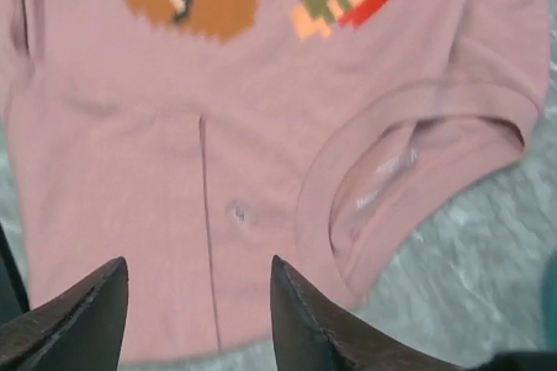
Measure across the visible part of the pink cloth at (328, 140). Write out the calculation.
Physical span ≈ 34.5 cm
Opposite edges: (9, 140), (529, 140)
Apparent span = 529 − 9 = 520 px
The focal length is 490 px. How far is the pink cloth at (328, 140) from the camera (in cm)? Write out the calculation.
Depth = focal length × physical span ÷ apparent span = 490 × 34.5 ÷ 520 = 32.5 cm
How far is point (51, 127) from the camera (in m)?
0.33
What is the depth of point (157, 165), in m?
0.33
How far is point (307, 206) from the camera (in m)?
0.32
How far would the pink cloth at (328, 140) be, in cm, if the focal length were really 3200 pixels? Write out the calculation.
Depth = focal length × physical span ÷ apparent span = 3200 × 34.5 ÷ 520 = 212.3 cm
